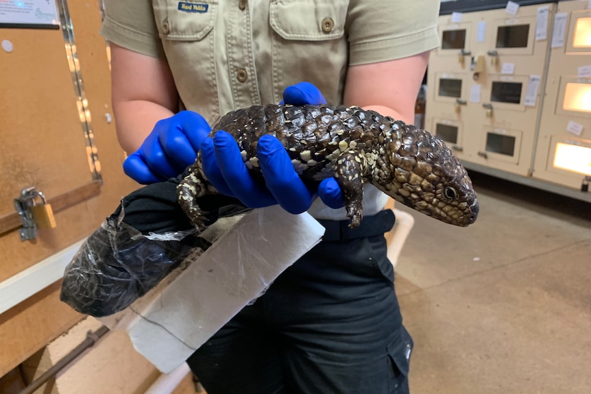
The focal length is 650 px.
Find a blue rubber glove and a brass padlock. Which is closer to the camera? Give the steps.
Blue rubber glove: pixel (271, 167), depth ≈ 63.1 cm
Brass padlock: pixel (43, 214), depth ≈ 100.7 cm
Comparison: 63.1 < 100.7
Answer: blue rubber glove
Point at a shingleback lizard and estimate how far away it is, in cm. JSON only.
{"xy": [350, 159], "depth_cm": 65.1}
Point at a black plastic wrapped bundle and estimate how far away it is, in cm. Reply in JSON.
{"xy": [137, 248], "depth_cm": 74.2}
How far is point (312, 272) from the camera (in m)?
0.773
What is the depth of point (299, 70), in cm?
77.8
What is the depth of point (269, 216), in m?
0.742
